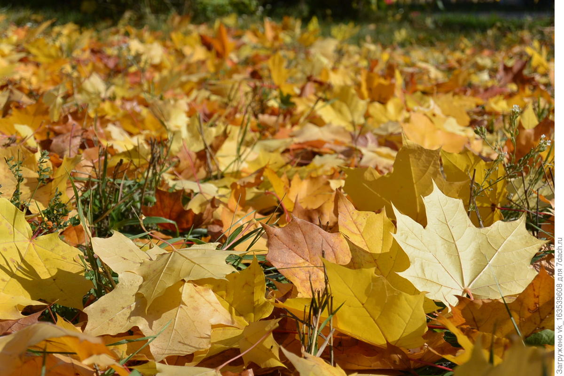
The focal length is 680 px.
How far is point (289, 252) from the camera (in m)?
0.588
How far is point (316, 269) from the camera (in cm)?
58.5
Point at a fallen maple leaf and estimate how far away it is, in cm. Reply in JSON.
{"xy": [465, 253], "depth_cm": 57.8}
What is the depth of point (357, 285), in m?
0.516
